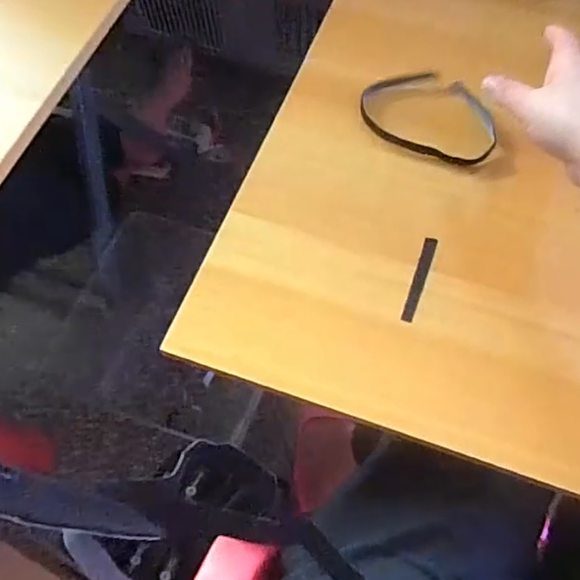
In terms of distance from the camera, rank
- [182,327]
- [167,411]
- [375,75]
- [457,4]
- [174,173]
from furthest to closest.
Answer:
[174,173], [167,411], [457,4], [375,75], [182,327]

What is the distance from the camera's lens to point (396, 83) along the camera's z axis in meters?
0.502

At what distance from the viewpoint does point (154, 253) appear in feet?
2.853

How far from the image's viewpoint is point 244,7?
1.066 m

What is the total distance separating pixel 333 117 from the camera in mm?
489

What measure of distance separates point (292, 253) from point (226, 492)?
38.3 centimetres

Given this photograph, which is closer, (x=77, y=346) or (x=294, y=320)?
(x=294, y=320)

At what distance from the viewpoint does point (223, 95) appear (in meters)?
1.138

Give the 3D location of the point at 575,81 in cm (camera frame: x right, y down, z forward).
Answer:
(17.7, -13.0, 32.9)

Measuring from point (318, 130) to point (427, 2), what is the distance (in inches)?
9.37

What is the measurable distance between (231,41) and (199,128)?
0.181m

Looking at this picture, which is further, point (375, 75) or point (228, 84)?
point (228, 84)

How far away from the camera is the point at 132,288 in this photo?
0.882m

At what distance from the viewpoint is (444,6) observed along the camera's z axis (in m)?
0.586

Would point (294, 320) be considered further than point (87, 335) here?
No

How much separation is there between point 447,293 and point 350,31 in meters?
0.311

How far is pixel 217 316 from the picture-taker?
1.321 ft

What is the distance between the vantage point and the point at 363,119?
18.88 inches

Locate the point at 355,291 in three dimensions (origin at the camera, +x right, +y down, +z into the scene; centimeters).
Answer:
(5.0, 0.1, 40.7)

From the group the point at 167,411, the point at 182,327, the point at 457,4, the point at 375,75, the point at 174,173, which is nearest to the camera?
the point at 182,327

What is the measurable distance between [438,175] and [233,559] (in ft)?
1.085

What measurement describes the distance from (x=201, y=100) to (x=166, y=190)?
225mm

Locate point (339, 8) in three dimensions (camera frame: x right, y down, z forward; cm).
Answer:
(5.1, -29.1, 56.6)
